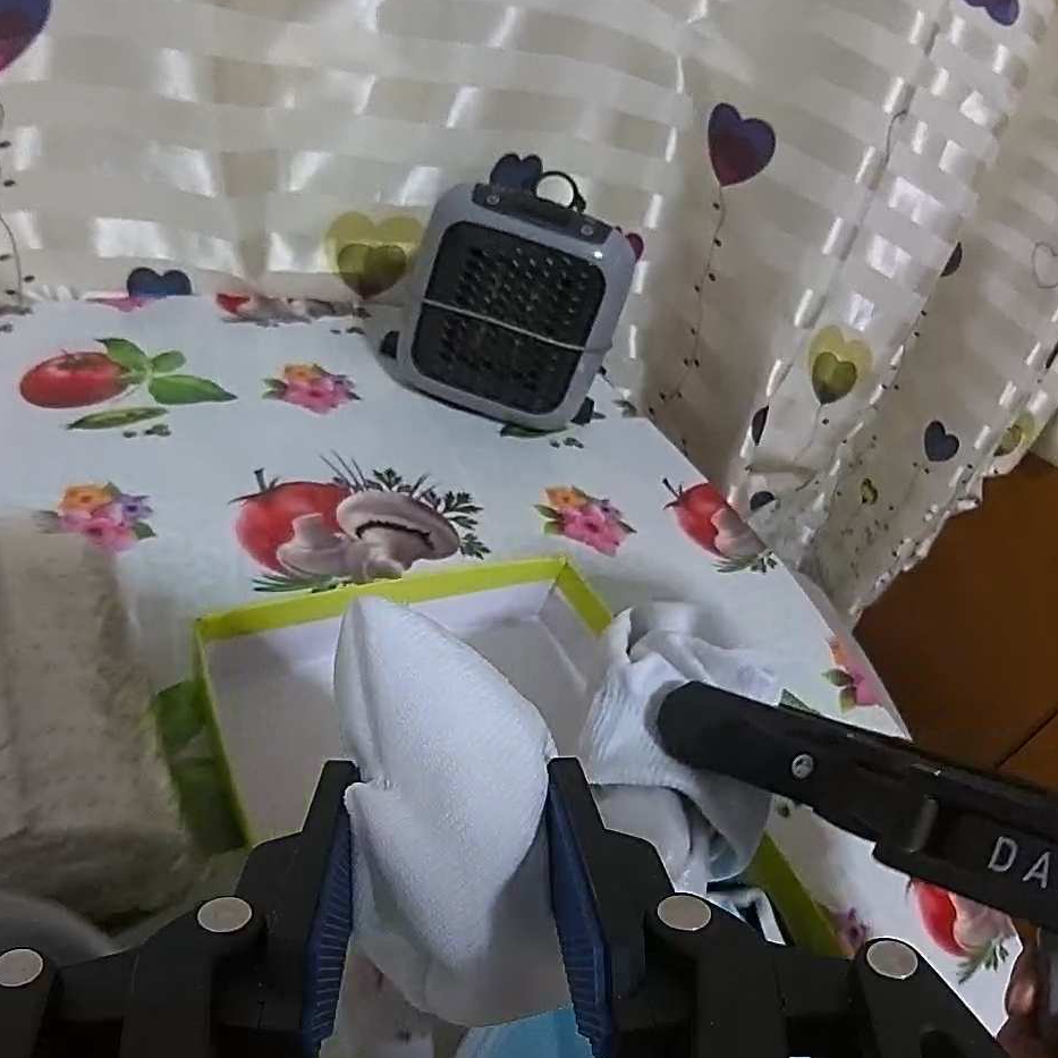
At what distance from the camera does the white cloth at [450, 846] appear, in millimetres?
Approximately 99 mm.
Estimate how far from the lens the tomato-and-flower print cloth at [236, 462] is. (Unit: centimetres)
Its depth is about 32.9 cm.
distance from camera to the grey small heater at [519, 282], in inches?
Around 13.9 in.
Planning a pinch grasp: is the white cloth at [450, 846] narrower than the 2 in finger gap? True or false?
true
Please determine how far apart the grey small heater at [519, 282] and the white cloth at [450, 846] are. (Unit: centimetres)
Approximately 33.2 cm.
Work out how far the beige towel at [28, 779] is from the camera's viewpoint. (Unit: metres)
It's 0.133 m away.
